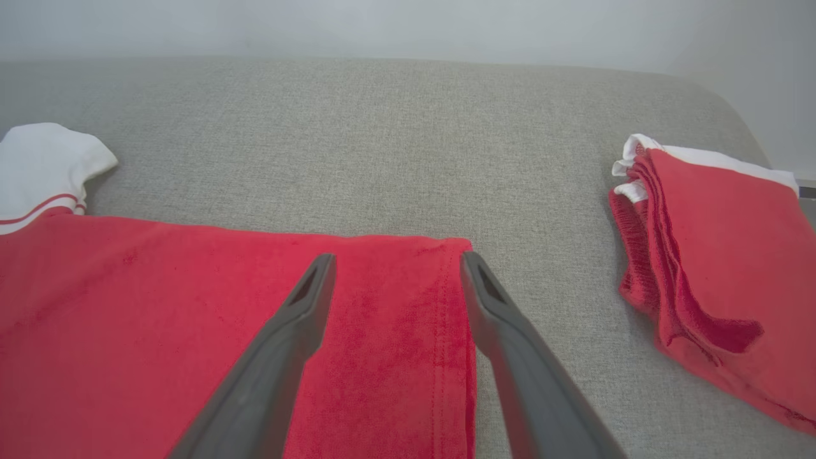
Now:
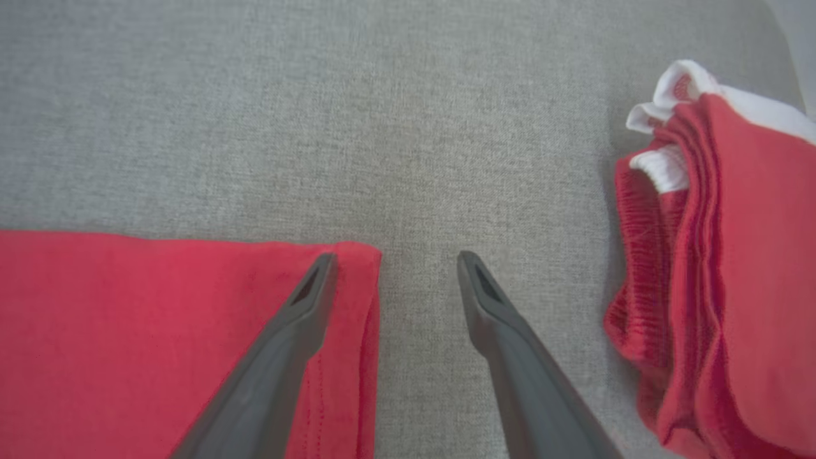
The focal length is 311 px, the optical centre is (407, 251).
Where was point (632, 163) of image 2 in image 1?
[615, 190]
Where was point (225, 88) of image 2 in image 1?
[379, 167]
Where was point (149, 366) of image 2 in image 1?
[339, 308]
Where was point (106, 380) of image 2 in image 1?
hidden
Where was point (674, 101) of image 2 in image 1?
[634, 155]
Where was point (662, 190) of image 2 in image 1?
[634, 201]
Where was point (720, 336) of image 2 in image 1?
[681, 271]
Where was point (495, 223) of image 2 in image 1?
[536, 232]
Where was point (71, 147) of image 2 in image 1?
[298, 196]
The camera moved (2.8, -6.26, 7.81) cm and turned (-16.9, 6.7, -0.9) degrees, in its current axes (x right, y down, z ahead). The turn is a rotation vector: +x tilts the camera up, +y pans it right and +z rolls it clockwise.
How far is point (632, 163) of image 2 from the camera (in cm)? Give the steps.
In image 1: (615, 190)
Lens distortion: small
Without the rotation = (615, 190) rotated by (16.9, -6.7, 0.9) degrees = (586, 97)
Shift in y = 97 - 163 = -66 px
Pixels from centre = 97 - 251 = -154 px
Depth = (focal length * move down - pixels from centre * move ahead) / shift = (311 * (-6.26) - (-154) * 7.81) / (-66) = (-1946.86 - (-1202.74)) / (-66) = -744.12 / (-66) = 11.3 cm
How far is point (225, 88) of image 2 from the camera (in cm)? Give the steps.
In image 1: (379, 167)
Lens distortion: small
Without the rotation = (379, 167) rotated by (16.9, -6.7, 0.9) degrees = (337, 53)
Shift in x = 337 - 225 = 112 px
Pixels from centre = 337 - 407 = -70 px
Depth = (focal length * move right - pixels from centre * move ahead) / shift = (311 * 2.8 - (-70) * 7.81) / 112 = (870.8 - (-546.7)) / 112 = 1417.5 / 112 = 12.7 cm
